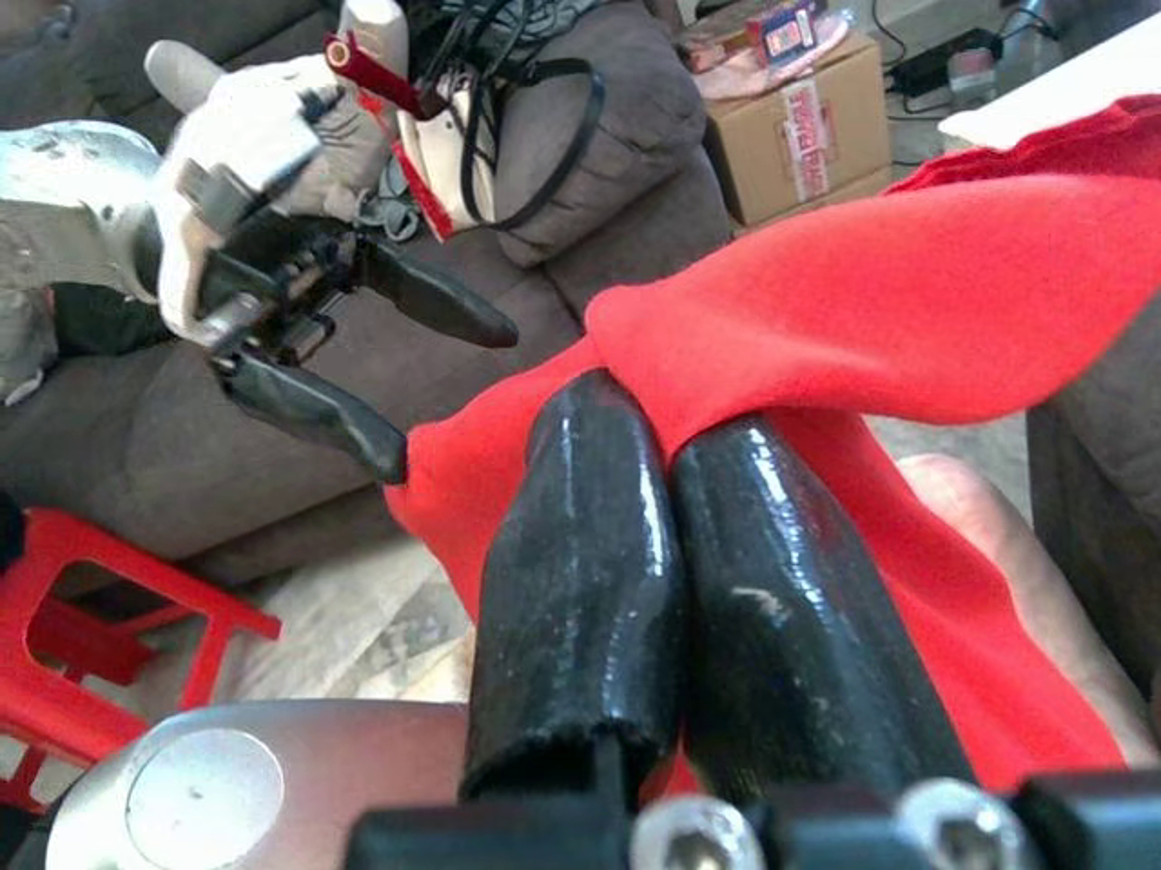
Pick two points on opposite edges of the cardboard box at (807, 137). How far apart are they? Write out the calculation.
Physical size: about 16.4 cm
Opposite edges: (783, 85), (832, 191)
Size in the image = sqrt((832 - 783)^2 + (191 - 85)^2) = 117 px
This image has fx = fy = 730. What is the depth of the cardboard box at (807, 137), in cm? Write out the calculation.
Depth = focal length * physical size / size in the image = 730 * 16.4 / 117 = 102.3 cm
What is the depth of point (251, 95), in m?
0.26
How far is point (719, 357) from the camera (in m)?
0.07
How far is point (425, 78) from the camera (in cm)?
96.3
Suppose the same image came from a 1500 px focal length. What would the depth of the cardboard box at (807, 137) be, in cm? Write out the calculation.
Depth = focal length * physical size / size in the image = 1500 * 16.4 / 117 = 210.3 cm
